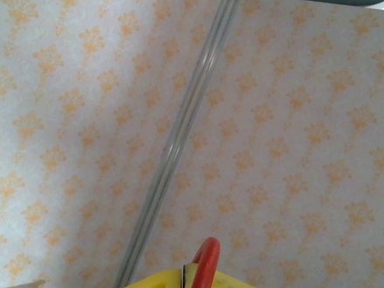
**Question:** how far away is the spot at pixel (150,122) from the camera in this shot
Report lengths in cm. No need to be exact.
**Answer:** roughly 87cm

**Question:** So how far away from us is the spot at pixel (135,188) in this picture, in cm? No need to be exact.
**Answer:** roughly 92cm

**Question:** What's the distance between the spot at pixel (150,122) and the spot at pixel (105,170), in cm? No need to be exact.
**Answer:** roughly 16cm

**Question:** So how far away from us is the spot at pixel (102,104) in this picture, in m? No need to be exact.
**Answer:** roughly 0.73m

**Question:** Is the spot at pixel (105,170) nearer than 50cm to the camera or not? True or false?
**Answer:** false

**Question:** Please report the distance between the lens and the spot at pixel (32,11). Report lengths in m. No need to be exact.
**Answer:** roughly 0.56m

